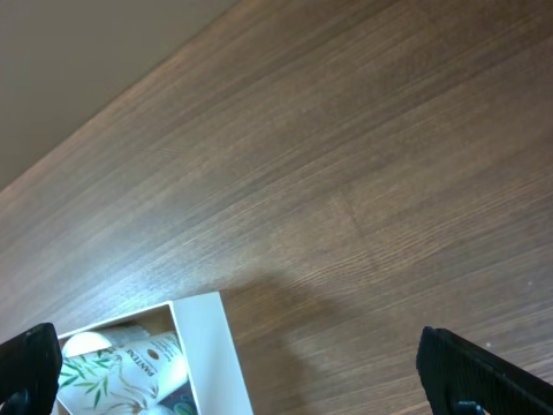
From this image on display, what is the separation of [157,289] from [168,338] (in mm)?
131

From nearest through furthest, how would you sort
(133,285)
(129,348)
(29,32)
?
(129,348) → (29,32) → (133,285)

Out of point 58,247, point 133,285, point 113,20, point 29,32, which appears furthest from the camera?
point 58,247

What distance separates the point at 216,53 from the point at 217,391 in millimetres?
404

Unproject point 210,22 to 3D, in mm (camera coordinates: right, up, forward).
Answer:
(-89, 248, 493)

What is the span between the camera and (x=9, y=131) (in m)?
0.492

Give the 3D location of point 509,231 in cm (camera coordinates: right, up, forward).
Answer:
(21.8, -2.2, 36.6)

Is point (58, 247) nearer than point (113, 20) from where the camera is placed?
No

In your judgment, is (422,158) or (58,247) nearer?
(422,158)

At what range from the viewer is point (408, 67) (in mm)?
412

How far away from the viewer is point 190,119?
1.599ft

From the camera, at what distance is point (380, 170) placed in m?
0.407

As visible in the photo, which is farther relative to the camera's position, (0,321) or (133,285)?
(0,321)

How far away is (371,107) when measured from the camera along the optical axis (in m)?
0.418

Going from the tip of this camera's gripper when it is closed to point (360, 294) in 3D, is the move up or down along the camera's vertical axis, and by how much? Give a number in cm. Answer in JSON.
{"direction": "down", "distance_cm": 5.6}

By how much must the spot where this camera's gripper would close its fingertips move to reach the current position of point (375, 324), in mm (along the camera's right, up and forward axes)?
(107, -85, 296)

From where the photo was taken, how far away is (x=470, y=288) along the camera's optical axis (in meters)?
0.369

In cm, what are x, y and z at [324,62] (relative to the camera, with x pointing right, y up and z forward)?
(5.5, 16.9, 44.1)

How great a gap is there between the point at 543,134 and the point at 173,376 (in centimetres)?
40.6

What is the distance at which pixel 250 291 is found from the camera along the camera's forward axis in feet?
1.425

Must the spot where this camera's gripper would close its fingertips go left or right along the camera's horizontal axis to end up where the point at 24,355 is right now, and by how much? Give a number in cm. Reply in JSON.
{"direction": "left", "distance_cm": 4.6}

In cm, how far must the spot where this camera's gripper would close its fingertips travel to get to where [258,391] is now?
36.6

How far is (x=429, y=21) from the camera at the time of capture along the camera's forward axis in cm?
41.1

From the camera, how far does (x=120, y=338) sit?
0.420 m

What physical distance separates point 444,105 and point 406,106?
36 millimetres

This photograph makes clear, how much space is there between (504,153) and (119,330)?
0.458 metres
